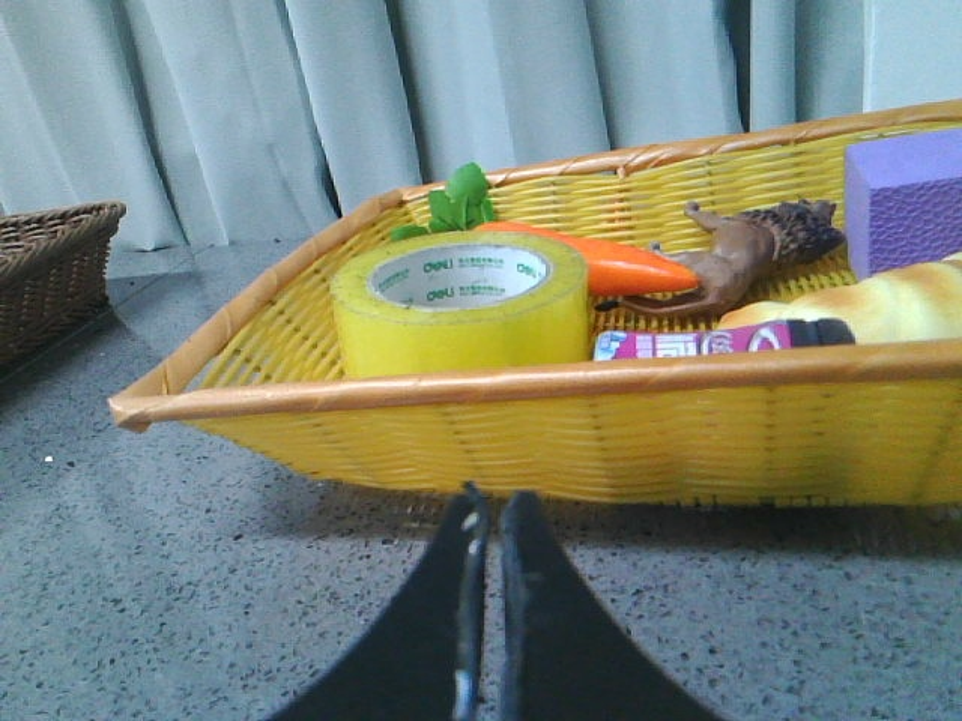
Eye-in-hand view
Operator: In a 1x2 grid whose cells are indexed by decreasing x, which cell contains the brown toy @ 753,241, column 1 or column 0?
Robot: column 0
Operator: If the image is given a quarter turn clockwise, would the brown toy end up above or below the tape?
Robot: below
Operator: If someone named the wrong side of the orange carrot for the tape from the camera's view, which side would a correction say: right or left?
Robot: left
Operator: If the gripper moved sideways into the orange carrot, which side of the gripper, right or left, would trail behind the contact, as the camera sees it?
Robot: left
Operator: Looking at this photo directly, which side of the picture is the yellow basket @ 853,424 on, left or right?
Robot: right
